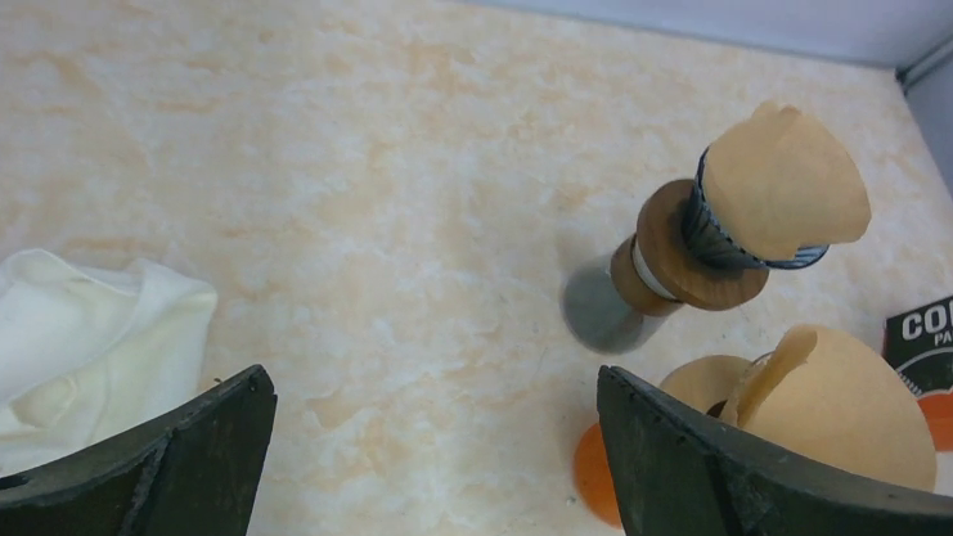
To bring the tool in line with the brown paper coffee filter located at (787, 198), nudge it right.
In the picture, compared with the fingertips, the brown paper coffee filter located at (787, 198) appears higher.
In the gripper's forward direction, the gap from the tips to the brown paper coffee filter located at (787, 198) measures 17 cm.
